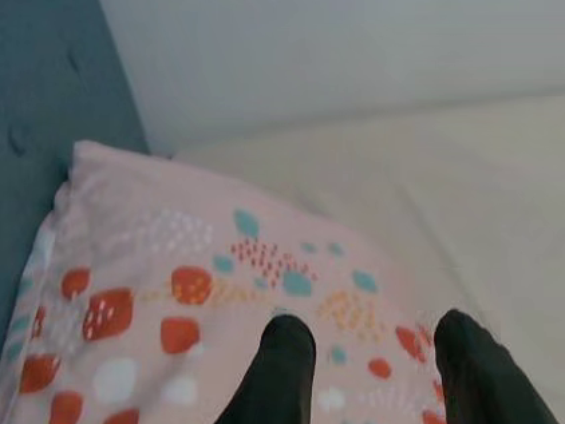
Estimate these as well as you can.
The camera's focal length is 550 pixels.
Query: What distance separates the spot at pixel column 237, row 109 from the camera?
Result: Roughly 91.1 cm.
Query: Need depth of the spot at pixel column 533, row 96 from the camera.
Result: Roughly 92.9 cm.
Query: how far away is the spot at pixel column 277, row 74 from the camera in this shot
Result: Roughly 88.9 cm.
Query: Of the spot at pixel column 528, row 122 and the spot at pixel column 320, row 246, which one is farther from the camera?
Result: The spot at pixel column 528, row 122.
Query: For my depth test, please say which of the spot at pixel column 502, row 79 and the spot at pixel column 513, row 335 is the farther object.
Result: The spot at pixel column 502, row 79.
